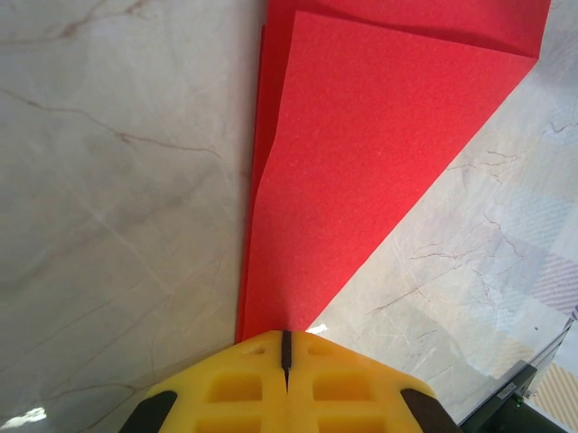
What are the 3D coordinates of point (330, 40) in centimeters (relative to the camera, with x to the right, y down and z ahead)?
(0.9, -3.3, 6.5)

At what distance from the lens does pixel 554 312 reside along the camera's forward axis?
1.318ft

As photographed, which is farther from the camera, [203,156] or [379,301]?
[379,301]

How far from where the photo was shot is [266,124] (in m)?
0.064

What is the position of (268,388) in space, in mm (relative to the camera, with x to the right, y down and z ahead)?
(-3, 31, 64)

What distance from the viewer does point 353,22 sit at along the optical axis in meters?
0.067

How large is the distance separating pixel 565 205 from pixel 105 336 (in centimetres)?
28.3

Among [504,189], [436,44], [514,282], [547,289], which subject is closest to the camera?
[436,44]

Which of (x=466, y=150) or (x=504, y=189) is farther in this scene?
(x=504, y=189)

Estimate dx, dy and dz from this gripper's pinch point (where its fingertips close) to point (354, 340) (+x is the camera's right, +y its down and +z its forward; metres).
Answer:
(0.023, 0.007, 0.028)

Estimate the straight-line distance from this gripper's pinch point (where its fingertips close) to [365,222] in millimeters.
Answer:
40

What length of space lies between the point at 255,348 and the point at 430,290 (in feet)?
0.308

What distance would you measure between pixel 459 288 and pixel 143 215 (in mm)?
156

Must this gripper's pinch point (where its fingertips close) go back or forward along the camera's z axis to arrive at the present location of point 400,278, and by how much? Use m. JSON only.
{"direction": "forward", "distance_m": 0.031}

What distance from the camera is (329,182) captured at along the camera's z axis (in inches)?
3.14

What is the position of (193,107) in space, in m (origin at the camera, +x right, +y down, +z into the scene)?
(-0.014, -0.017, 0.056)

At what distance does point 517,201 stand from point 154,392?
178 mm

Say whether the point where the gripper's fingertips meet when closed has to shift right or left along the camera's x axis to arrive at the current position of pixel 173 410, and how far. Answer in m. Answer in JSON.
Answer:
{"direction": "left", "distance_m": 0.019}

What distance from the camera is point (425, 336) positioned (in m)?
0.164

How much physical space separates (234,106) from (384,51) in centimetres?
3.7

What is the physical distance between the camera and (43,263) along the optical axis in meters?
0.051

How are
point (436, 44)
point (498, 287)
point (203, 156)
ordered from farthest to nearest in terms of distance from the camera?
1. point (498, 287)
2. point (436, 44)
3. point (203, 156)

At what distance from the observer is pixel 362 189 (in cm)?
8.9

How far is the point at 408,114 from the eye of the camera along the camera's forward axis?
88 millimetres

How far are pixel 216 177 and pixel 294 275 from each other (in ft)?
0.112

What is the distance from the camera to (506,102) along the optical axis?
0.122 metres

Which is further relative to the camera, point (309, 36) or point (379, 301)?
point (379, 301)
